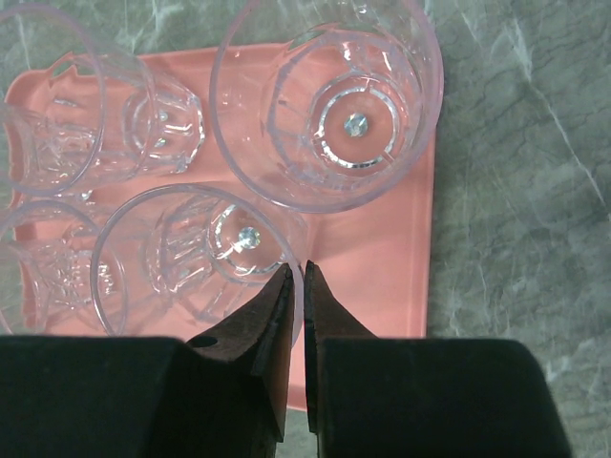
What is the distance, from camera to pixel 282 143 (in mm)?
217

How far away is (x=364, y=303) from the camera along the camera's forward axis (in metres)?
0.223

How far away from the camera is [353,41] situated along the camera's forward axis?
0.208 meters

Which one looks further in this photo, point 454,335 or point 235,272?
point 235,272

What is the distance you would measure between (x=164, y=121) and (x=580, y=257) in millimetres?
257

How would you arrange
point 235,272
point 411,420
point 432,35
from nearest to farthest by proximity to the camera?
point 411,420 < point 432,35 < point 235,272

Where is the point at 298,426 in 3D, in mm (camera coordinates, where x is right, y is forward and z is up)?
(-3, 65, -35)

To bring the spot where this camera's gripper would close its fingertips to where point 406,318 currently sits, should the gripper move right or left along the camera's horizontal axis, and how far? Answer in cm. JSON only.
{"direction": "right", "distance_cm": 5.9}

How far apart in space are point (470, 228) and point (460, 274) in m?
0.026

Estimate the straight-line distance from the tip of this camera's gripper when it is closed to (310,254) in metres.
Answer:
0.081

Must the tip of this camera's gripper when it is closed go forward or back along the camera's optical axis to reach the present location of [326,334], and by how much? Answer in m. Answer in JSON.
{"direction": "back", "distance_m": 0.070}

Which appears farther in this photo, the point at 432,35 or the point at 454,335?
the point at 454,335

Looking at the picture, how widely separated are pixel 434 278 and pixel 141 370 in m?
0.201

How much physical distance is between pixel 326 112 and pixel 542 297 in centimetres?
15.5

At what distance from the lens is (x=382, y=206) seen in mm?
214

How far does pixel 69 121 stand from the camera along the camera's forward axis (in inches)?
10.52

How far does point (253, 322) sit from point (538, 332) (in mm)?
181

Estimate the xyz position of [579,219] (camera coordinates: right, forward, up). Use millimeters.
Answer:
(137, 190, 4)

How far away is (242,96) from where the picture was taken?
0.222 meters

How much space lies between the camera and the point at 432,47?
191 millimetres

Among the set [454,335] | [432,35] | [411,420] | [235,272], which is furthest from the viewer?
[235,272]

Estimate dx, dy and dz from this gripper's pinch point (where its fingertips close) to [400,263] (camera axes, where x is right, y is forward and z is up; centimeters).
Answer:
(5.5, 6.5, -0.3)

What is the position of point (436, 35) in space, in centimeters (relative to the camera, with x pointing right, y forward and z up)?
(6.6, 19.9, 10.2)

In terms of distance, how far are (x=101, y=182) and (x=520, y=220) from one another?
27.0 centimetres

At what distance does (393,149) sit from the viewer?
0.205 m

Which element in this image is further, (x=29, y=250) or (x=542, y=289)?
(x=29, y=250)

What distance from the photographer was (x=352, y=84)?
20.8 cm
